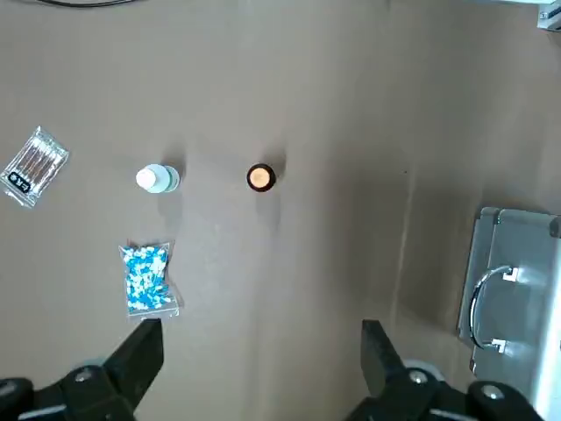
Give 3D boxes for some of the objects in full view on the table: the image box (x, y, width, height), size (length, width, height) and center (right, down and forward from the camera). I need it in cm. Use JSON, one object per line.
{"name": "black and beige bottle", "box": [246, 163, 30, 29], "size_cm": [4.2, 4.1, 9.6], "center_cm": [-2.9, -5.2, 55.3]}
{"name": "white bottle", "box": [136, 164, 44, 29], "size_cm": [4.2, 4.2, 9.3], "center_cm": [-19.4, -5.1, 55.3]}

